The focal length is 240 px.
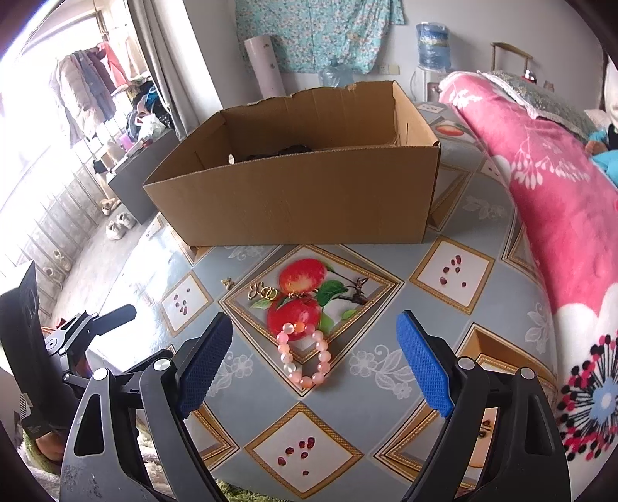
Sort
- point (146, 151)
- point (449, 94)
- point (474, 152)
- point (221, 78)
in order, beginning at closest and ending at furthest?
1. point (474, 152)
2. point (449, 94)
3. point (146, 151)
4. point (221, 78)

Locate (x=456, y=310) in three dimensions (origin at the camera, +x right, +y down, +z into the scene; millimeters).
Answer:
(122, 49, 177)

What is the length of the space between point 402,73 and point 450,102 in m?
1.41

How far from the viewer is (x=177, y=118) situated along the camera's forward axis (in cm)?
139.3

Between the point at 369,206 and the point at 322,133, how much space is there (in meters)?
0.22

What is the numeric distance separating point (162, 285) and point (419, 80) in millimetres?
2036

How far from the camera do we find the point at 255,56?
52.43 inches

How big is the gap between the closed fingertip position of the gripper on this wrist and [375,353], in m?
0.08

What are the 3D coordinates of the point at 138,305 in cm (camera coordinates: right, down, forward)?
(-24.6, 7.1, 25.6)

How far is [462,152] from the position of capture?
0.30 metres

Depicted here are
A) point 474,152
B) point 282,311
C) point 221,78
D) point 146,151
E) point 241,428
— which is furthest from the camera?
point 221,78

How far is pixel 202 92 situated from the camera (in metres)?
1.32

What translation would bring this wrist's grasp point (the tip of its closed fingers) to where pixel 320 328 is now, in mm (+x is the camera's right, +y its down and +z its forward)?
(3, 27, 70)

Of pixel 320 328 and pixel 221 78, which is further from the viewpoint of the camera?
pixel 221 78

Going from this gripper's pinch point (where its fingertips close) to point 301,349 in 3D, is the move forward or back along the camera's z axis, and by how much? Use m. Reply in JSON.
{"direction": "forward", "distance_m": 0.061}

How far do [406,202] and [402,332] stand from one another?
0.12m

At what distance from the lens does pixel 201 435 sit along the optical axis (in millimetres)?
149

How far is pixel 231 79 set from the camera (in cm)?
141.9

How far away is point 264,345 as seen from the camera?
7.80 inches

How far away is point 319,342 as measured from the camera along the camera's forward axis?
0.18 meters

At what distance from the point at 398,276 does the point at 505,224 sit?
151mm

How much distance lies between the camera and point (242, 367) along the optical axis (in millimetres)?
187

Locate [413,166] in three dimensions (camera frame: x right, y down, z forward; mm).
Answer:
(72, -65, 156)

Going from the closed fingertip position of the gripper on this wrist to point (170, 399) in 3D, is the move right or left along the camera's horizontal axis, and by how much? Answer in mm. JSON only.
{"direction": "left", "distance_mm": 46}

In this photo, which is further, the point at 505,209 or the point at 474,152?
the point at 474,152

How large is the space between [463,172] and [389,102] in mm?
150

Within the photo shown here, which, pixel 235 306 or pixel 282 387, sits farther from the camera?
pixel 235 306
